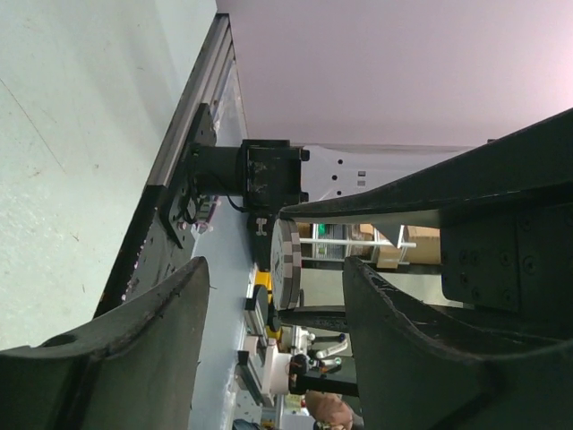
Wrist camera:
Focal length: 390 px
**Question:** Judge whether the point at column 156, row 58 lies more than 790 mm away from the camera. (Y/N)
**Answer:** N.

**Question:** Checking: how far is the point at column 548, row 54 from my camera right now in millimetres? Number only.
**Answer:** 642

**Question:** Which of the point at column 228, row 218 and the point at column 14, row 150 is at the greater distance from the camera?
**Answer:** point at column 228, row 218

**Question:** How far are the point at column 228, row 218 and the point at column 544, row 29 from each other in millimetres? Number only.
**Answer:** 606

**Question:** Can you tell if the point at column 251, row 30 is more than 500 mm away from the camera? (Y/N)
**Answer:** Y.

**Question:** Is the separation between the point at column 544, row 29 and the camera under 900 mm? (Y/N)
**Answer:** Y.

